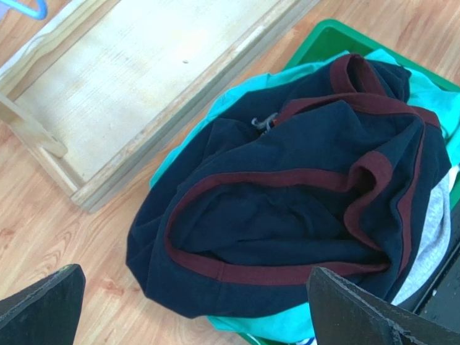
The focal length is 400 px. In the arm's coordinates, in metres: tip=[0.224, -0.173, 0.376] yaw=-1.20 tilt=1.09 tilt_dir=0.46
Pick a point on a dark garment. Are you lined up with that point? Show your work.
Dark garment: at (292, 198)
Where the gripper would land if lowered vertically: (239, 296)
Error right in the picture ≈ 0.049 m
Error up in the picture ≈ 0.088 m
Picture right, in the arm's axes = (cos(yaw), sin(yaw)) = (cos(-1.20), sin(-1.20)) = (0.362, -0.932)
Picture up, in the arm's axes = (-sin(yaw), cos(yaw)) = (0.932, 0.362)
Move = error right × picture right + error up × picture up = 0.049 × (0.362, -0.932) + 0.088 × (0.932, 0.362) = (0.100, -0.014) m
Goal = tip + move = (0.224, -0.173) + (0.100, -0.014) = (0.324, -0.187) m
Length of the move = √(0.100² + (-0.014)²) = 0.101 m
Lined up (within 0.02 m)? 0.101 ≥ 0.02, so no
